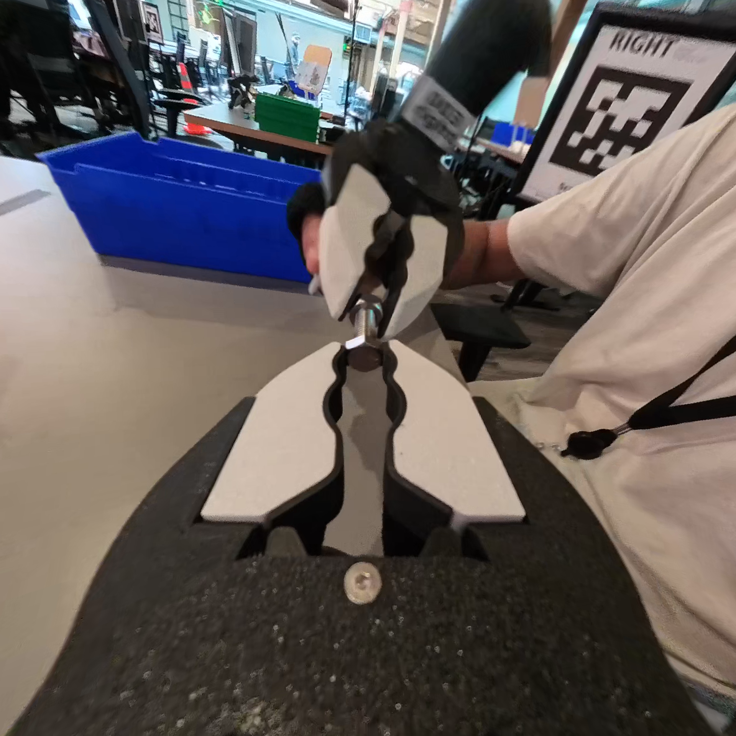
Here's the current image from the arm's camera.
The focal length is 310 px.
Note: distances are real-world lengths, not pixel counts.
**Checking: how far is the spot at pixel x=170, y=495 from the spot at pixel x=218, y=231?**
The distance separating the spot at pixel x=170, y=495 and the spot at pixel x=218, y=231 is roughly 386 mm.

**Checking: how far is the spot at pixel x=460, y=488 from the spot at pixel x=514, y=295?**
The distance separating the spot at pixel x=460, y=488 and the spot at pixel x=514, y=295 is roughly 930 mm.

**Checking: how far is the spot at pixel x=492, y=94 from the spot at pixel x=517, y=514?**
The distance separating the spot at pixel x=492, y=94 and the spot at pixel x=517, y=514 is roughly 211 mm.

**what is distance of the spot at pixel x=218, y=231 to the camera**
The distance from the camera to the spot at pixel x=218, y=231 is 371 mm.

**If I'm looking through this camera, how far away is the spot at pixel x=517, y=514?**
Relative to the camera, the spot at pixel x=517, y=514 sits at a depth of 63 mm.

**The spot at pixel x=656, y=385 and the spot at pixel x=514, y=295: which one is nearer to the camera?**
Of the spot at pixel x=514, y=295 and the spot at pixel x=656, y=385, the one nearer the lens is the spot at pixel x=656, y=385.

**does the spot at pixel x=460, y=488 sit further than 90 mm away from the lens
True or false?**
False.

